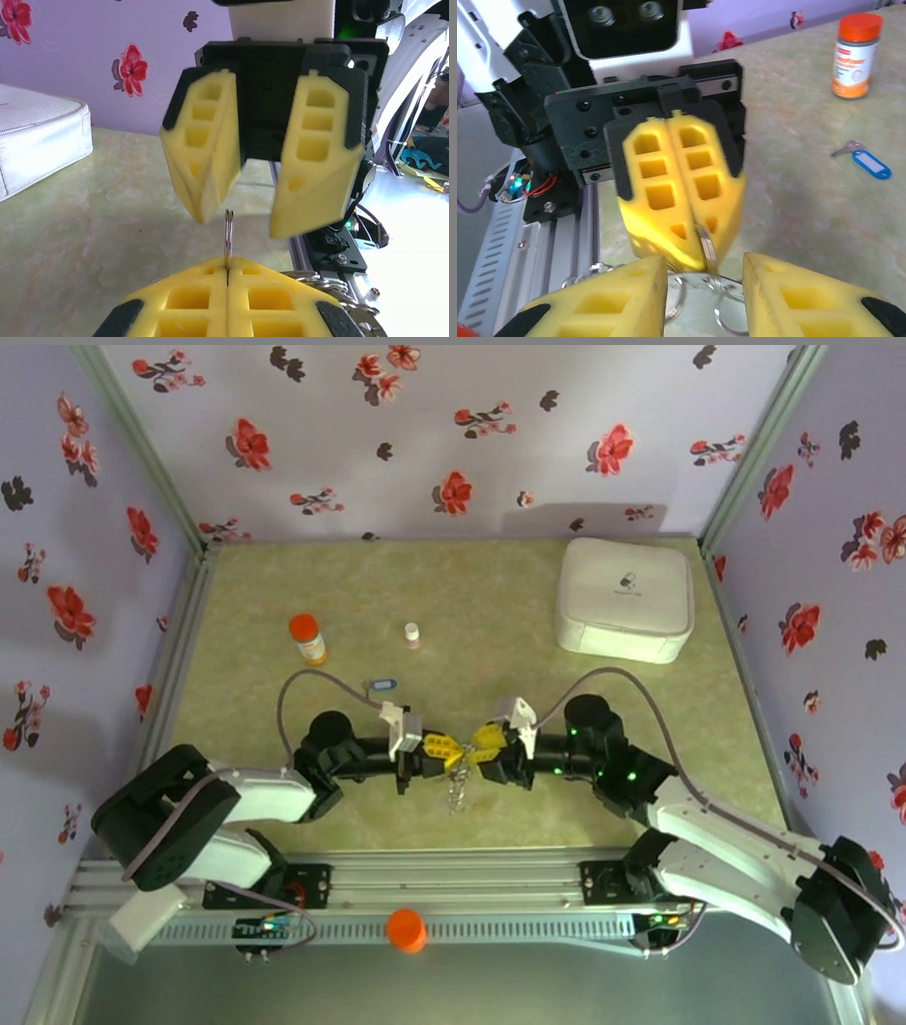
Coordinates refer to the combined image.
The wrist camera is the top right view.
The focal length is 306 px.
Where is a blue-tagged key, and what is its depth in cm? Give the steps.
Location: (866, 163)
Edge pixels: (854, 151), (889, 178)
Size in the image = sqrt((889 - 854)^2 + (178 - 151)^2) = 44 px
True size: about 4.8 cm
Distance = focal length * true size / size in the image = 306 * 4.8 / 44 = 33.4 cm
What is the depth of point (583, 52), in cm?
12.4
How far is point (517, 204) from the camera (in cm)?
39.7
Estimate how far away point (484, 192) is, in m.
0.415
